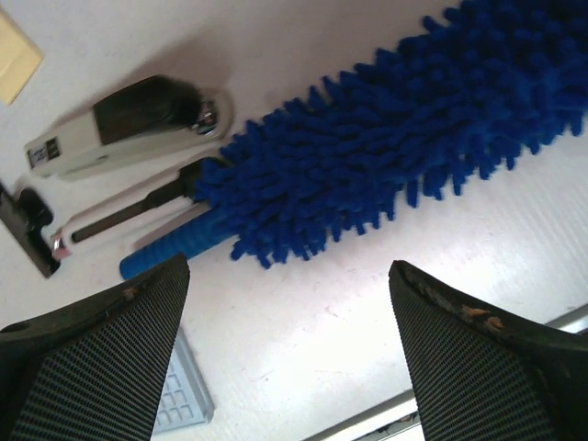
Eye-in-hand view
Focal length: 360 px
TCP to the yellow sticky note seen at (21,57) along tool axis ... 0.197 m
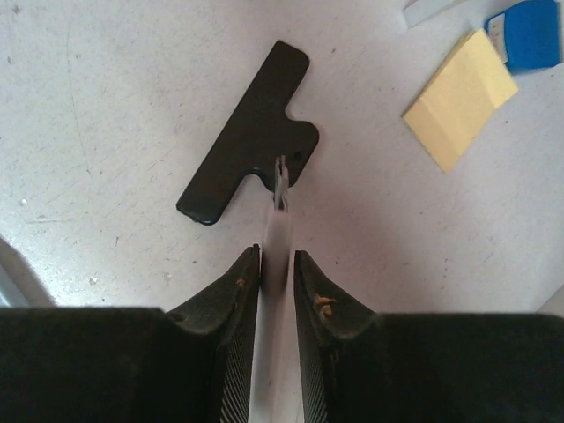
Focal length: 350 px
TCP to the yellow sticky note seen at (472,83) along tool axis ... 0.124 m
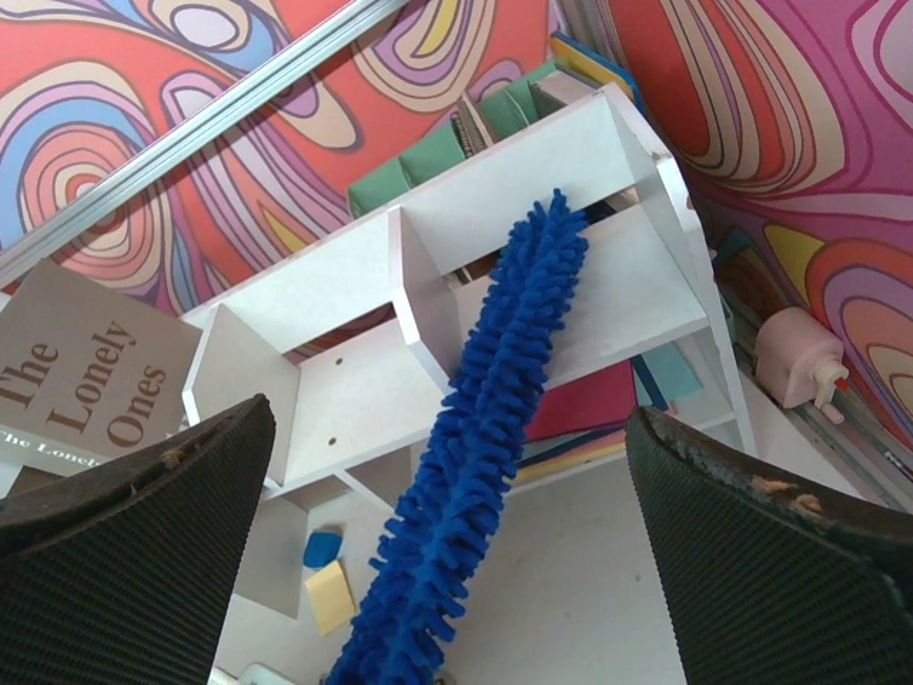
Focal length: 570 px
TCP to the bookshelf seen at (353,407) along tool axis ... 0.200 m
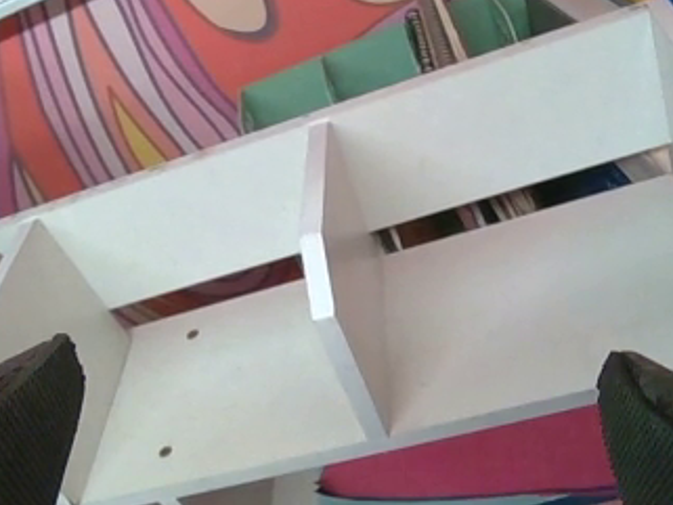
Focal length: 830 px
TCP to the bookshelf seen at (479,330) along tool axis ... 0.181 m
